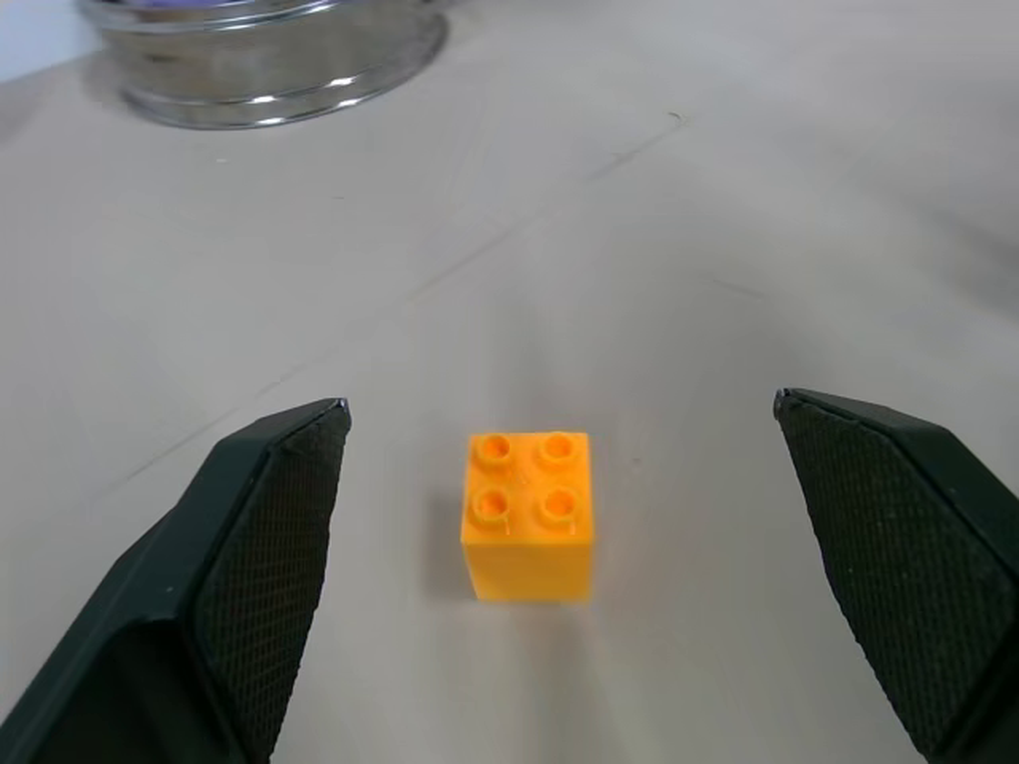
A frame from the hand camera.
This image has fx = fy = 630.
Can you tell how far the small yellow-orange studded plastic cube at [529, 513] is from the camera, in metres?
That's 0.147 metres.
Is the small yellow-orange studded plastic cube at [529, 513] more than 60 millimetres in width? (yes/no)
No.
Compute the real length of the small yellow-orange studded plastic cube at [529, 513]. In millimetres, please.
Roughly 45 millimetres at its longest.
